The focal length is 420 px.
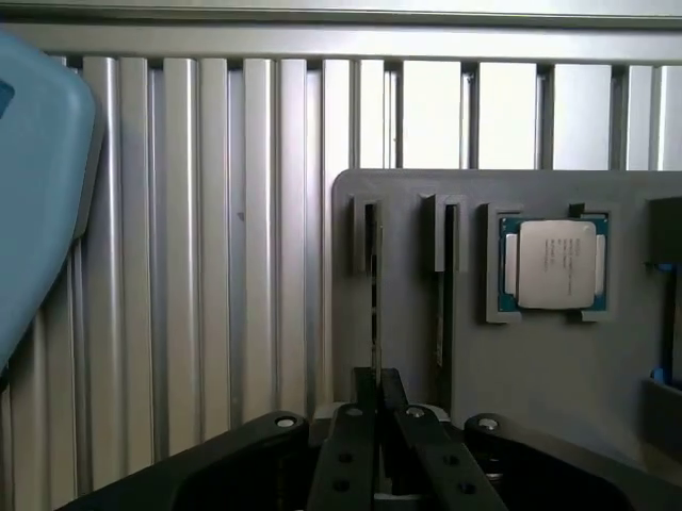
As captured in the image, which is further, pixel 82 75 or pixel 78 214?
pixel 82 75

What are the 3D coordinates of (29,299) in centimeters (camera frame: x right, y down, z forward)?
(-13.4, 1.7, 17.9)

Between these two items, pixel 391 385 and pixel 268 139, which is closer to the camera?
pixel 391 385

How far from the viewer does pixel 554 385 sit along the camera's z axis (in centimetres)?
21.4

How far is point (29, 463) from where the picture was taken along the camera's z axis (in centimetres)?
21.4

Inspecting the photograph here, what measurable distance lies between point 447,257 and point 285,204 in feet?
0.28

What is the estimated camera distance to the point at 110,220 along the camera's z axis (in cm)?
21.2

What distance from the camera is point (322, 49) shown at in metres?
0.21

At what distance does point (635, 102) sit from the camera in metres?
0.22

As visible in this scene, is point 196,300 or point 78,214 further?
point 196,300

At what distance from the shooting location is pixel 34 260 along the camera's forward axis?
6.94 inches

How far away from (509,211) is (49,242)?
207mm

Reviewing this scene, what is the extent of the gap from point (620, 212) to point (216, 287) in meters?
0.21

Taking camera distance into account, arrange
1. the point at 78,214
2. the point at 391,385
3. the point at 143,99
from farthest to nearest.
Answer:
the point at 143,99 → the point at 78,214 → the point at 391,385

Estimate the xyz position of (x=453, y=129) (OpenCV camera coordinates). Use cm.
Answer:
(5.9, -6.8, 21.6)

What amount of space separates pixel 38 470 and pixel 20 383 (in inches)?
1.80

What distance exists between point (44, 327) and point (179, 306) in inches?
2.78

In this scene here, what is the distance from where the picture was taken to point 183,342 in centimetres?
21.6

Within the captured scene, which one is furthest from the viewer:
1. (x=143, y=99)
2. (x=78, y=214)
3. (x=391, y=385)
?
(x=143, y=99)

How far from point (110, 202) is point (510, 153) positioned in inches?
8.16

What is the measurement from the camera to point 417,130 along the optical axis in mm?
216

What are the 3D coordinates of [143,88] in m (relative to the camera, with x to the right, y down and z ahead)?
(-0.100, -0.087, 0.211)

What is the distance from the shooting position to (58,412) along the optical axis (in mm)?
214
